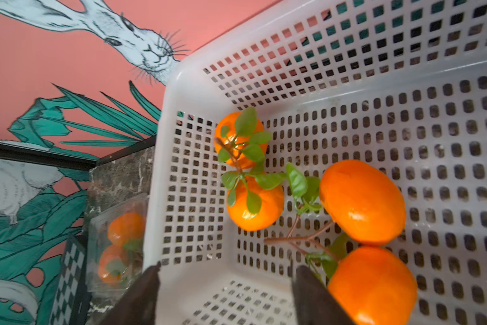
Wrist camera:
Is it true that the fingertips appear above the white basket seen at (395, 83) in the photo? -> no
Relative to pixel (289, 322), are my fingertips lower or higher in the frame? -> higher
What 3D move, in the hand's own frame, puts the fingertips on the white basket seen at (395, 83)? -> 15.5cm right, 5.5cm up and 14.0cm forward
